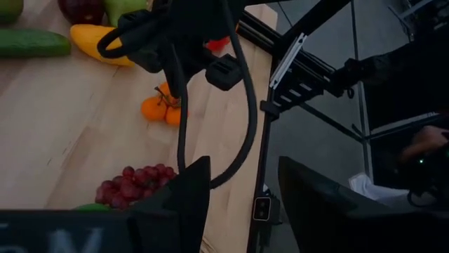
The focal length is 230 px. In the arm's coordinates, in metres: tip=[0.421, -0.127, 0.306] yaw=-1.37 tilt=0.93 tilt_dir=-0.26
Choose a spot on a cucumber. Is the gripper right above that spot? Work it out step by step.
Cucumber: at (24, 42)
Spot straight below the gripper: (130, 215)
Gap right in the picture ≈ -0.192 m
Gap up in the picture ≈ 0.220 m
Picture right, in the arm's axes = (cos(yaw), sin(yaw)) = (cos(-1.37), sin(-1.37)) = (0.199, -0.980)
Picture up, in the arm's axes = (-sin(yaw), cos(yaw)) = (0.980, 0.199)
Move = gap right * picture right + gap up * picture up = -0.192 * (0.199, -0.980) + 0.220 * (0.980, 0.199) = (0.177, 0.232) m
Target = tip + move = (0.421, -0.127) + (0.177, 0.232) = (0.598, 0.105) m
Distance to move = sqrt(0.177^2 + 0.232^2) = 0.292 m
Lined up (within 0.02 m)? 0.292 >= 0.02, so no
